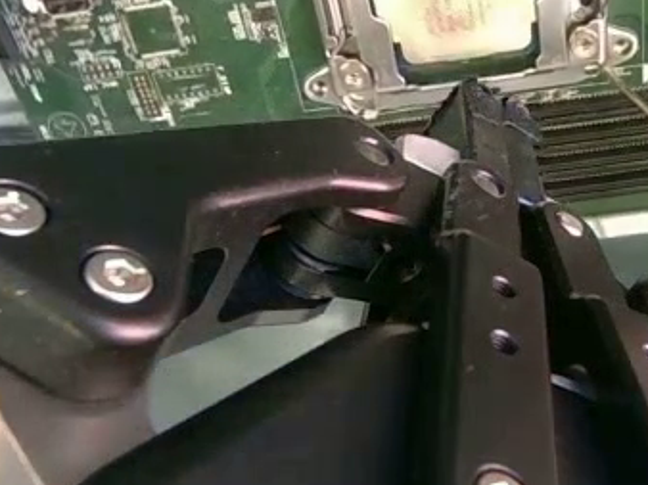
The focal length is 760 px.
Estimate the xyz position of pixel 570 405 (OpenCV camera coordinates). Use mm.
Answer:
(29, 19, 88)

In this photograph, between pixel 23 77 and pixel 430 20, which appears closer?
pixel 430 20

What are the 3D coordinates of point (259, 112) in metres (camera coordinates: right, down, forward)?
(-0.020, -0.042, 0.245)

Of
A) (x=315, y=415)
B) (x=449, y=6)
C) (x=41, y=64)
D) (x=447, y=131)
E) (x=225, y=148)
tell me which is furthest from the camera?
(x=41, y=64)

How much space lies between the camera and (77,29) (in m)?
0.235

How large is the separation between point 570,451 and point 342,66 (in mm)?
166

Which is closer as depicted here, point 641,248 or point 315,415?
point 315,415

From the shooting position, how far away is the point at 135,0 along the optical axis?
0.227 metres

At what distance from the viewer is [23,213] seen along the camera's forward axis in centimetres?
7.5

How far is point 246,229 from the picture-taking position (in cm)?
9.6

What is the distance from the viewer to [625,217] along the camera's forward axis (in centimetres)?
25.3

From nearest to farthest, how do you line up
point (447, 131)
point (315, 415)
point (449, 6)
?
point (315, 415) → point (447, 131) → point (449, 6)

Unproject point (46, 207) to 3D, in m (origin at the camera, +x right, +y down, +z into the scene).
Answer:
(-0.026, -0.003, 0.077)

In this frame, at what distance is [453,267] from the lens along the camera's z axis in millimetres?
92

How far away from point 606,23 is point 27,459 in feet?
0.649

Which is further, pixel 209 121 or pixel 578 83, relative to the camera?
pixel 209 121

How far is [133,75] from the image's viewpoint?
0.243 meters

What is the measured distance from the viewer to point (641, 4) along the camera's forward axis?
20.8 centimetres

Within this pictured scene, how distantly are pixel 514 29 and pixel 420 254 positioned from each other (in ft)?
0.408

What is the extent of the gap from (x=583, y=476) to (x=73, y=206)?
0.058 metres

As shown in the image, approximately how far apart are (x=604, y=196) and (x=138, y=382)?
20.8 centimetres

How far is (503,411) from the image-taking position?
7.2 cm

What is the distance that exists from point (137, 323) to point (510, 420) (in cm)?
3.5
